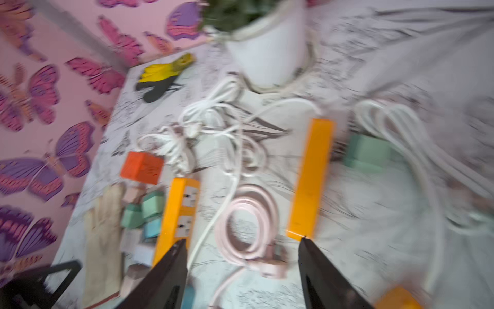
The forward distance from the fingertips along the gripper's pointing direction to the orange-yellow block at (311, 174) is 13.1 cm.
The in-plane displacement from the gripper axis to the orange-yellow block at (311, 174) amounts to 9.0 cm to the right and 4.0 cm down.
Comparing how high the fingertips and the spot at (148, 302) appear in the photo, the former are higher.
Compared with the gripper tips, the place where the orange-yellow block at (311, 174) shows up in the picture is higher.
